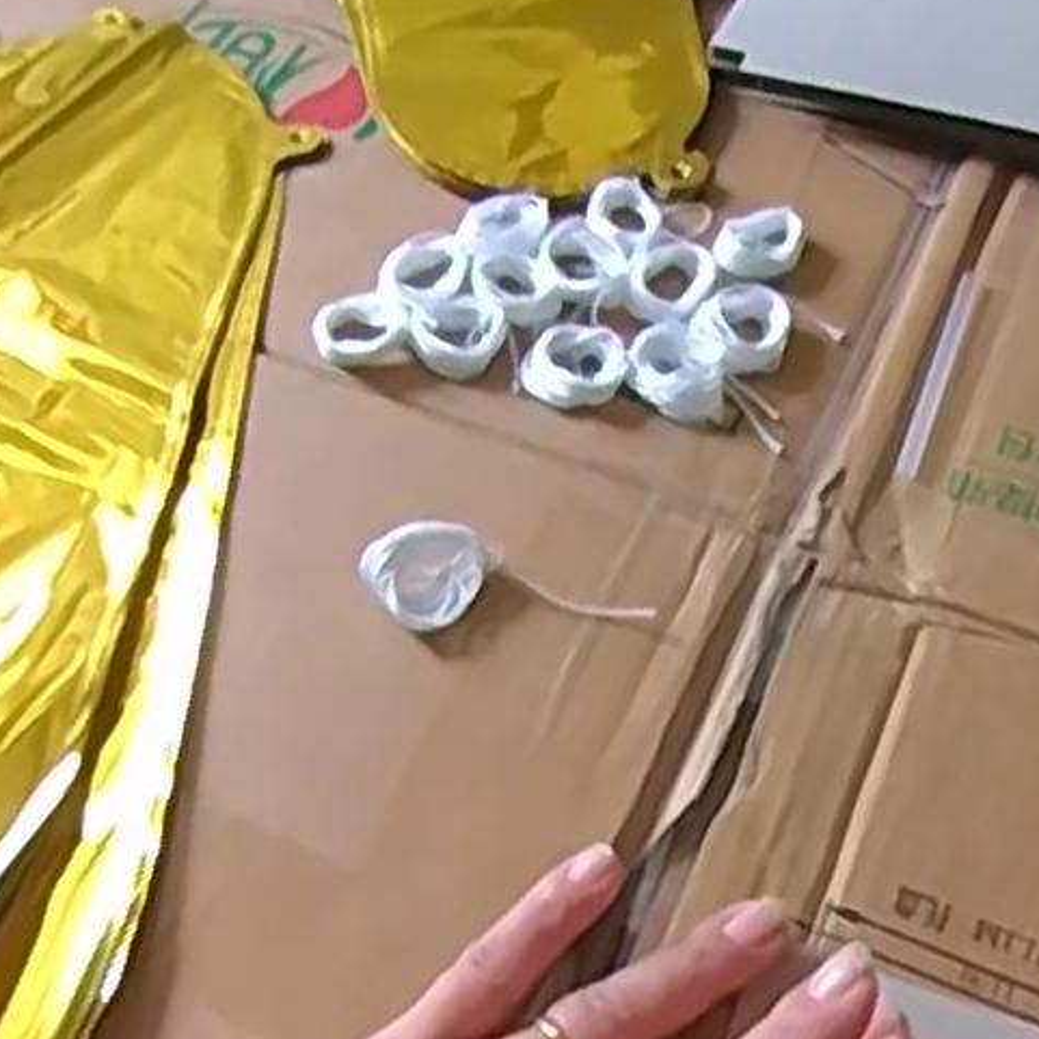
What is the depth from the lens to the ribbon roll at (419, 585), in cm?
41.6
